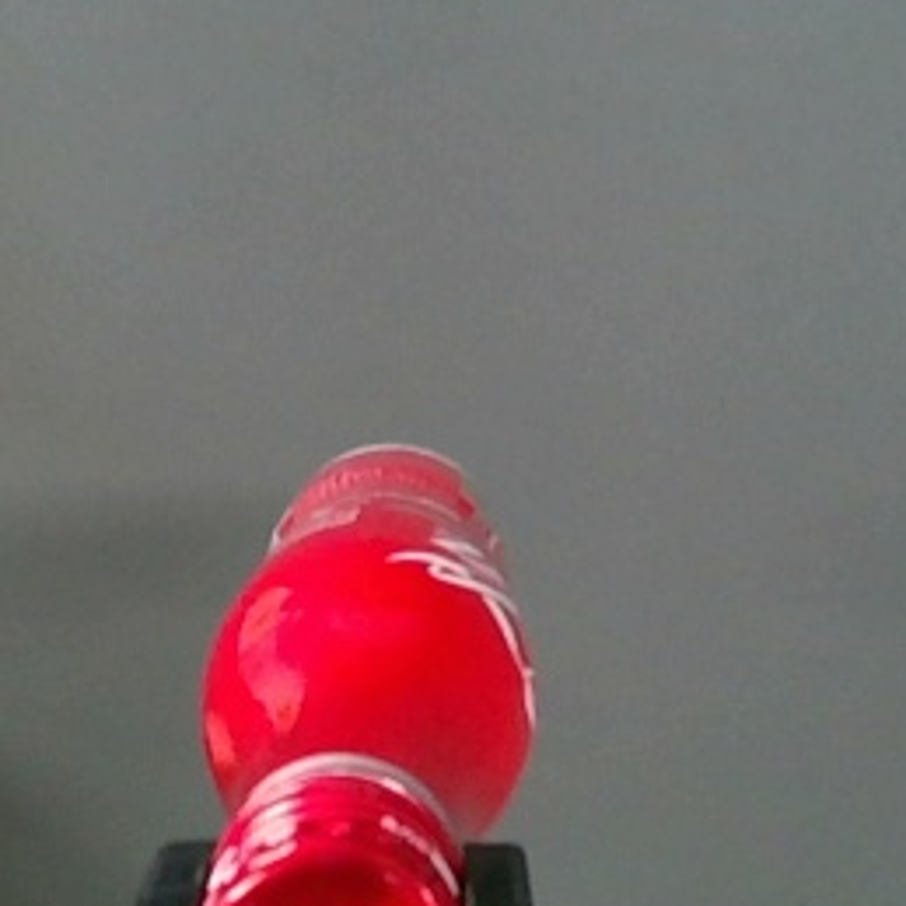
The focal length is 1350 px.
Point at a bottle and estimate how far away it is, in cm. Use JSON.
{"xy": [372, 662], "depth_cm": 17.3}
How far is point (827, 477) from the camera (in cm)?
60.6
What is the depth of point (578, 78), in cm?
56.6
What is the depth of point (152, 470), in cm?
61.1
